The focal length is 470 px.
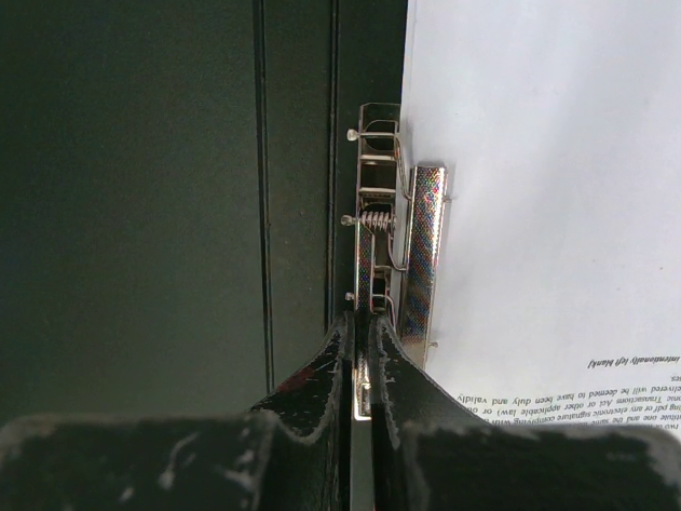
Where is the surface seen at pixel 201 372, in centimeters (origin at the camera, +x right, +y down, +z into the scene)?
(-7.0, 5.9, 24.1)

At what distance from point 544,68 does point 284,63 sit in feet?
0.315

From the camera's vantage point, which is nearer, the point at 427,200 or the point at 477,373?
the point at 427,200

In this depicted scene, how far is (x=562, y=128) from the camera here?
5.43 inches

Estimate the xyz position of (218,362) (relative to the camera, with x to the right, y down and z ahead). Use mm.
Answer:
(-60, 53, 237)

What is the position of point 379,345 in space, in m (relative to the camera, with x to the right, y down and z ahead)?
(0.010, 0.021, 0.111)

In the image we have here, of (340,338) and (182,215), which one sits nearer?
(340,338)

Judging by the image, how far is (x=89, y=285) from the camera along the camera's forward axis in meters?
0.233

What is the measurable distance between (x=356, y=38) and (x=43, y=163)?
147 millimetres

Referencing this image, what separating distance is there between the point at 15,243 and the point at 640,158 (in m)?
0.264

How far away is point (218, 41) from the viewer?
0.596 feet

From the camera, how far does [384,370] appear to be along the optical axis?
96 mm

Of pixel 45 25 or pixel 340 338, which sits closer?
pixel 340 338

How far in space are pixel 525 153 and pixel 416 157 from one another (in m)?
0.034

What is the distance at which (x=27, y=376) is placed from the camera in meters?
0.260

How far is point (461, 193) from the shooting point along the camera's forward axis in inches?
5.75

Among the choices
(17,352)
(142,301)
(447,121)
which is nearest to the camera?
(447,121)

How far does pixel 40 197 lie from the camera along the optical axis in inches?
8.60

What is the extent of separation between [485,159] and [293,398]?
0.320ft

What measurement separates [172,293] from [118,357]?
51 millimetres

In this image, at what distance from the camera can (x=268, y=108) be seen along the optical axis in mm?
188

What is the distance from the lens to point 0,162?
215 millimetres

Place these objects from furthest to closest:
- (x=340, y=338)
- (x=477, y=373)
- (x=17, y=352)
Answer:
(x=17, y=352), (x=477, y=373), (x=340, y=338)
